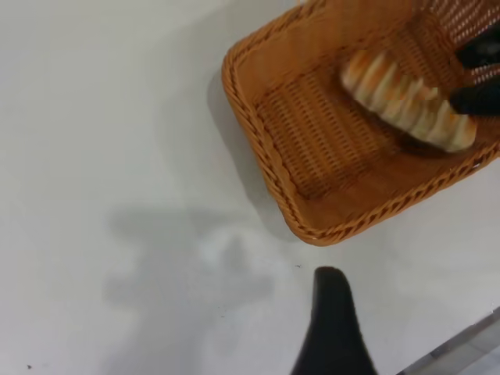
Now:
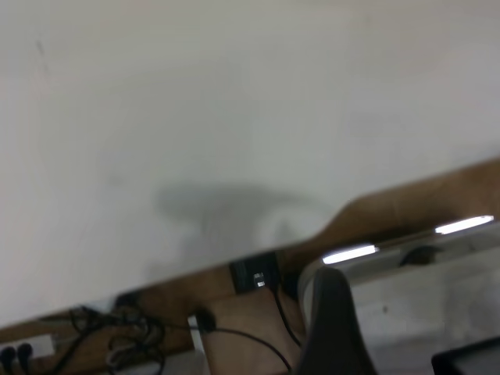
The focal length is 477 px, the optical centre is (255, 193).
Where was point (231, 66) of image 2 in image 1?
[193, 335]
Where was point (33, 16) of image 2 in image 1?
[12, 343]
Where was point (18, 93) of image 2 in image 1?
out of view
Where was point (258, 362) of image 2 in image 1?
out of view
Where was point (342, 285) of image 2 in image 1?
on the gripper
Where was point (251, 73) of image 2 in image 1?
[212, 336]
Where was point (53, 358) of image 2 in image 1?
out of view
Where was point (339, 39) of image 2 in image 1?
[277, 287]
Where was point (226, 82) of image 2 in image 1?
[192, 349]
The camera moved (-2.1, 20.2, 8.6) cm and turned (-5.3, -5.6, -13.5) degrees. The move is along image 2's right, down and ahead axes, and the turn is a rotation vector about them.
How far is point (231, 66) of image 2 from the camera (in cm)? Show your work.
In image 1: (193, 335)
Lens distortion: small
With the camera's turn undone = (193, 335) rotated by (5.3, 5.6, 13.5) degrees = (215, 275)
Shift in y = 275 - 66 = 209 px
Pixels from centre = 275 - 193 = 82 px
Depth = (focal length · move down - pixels from centre · move ahead) / shift = (477 · 20.2 - 82 · 8.6) / 209 = (9635.4 - 705.2) / 209 = 8930.2 / 209 = 42.7 cm
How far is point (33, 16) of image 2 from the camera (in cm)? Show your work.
In image 1: (12, 343)
Lens distortion: small
With the camera's turn undone = (12, 343) rotated by (5.3, 5.6, 13.5) degrees = (51, 239)
Shift in y = 239 - 16 = 223 px
Pixels from centre = 239 - 193 = 46 px
Depth = (focal length · move down - pixels from centre · move ahead) / shift = (477 · 20.2 - 46 · 8.6) / 223 = (9635.4 - 395.6) / 223 = 9239.8 / 223 = 41.4 cm
